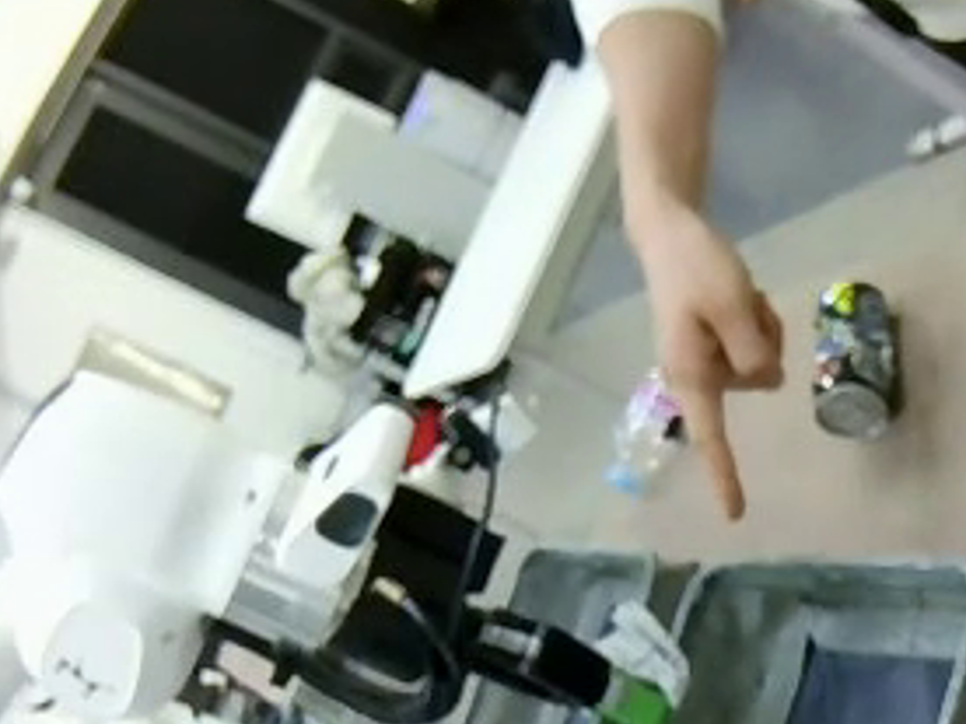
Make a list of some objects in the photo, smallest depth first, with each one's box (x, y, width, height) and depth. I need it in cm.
black can: [812, 280, 91, 161], 86.0 cm
clear plastic bottle: [606, 371, 80, 126], 116.2 cm

